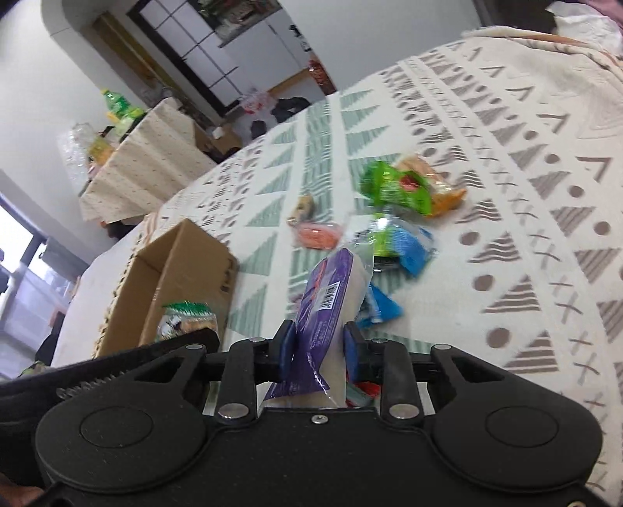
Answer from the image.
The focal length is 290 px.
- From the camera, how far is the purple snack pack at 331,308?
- 13.1 cm
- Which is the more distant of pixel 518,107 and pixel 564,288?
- Pixel 518,107
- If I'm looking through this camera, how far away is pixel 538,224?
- 19.1 cm
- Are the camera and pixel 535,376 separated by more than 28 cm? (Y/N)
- N
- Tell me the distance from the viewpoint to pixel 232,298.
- 35.5 cm
